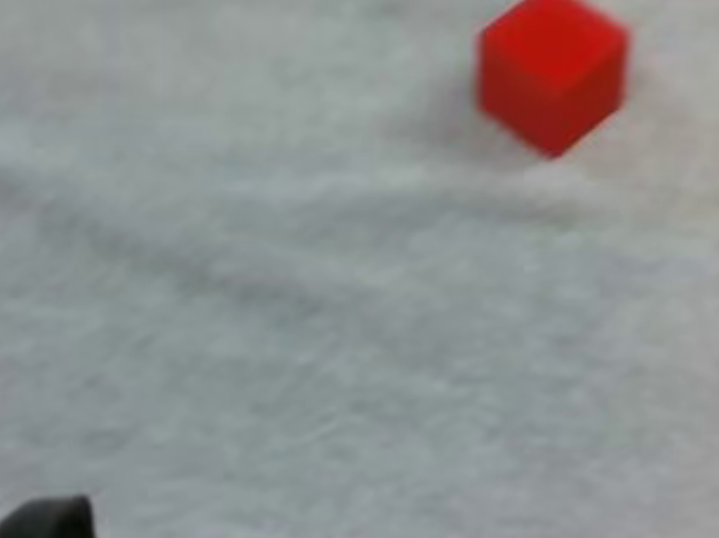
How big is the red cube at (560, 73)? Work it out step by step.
Real size ≈ 5.8 cm
Edges: (490, 25), (615, 112)
Size in the image = √((615 − 490)² + (112 − 25)²) = 152 px
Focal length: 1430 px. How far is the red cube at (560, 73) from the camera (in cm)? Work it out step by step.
Depth = focal length × real size / size in the image = 1430 × 5.8 / 152 = 54.6 cm
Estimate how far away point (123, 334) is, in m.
0.479
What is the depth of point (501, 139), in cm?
52.4
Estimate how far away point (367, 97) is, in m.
0.539
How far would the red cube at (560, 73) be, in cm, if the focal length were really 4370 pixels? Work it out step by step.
Depth = focal length × real size / size in the image = 4370 × 5.8 / 152 = 166.8 cm
